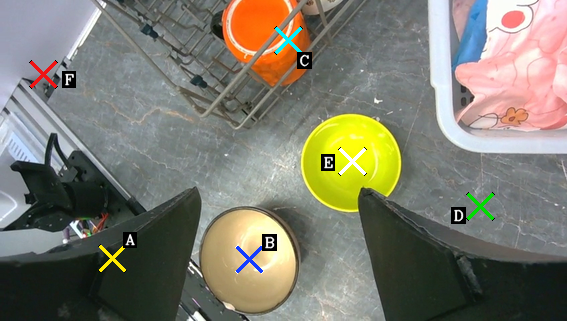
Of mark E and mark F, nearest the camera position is mark E.
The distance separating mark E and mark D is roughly 157 mm.
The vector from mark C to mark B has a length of 290 mm.
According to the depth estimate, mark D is 337 mm from the camera.
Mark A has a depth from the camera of 72 mm.
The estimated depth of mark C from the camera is 282 mm.
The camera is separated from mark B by 405 mm.
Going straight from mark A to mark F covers 712 mm.
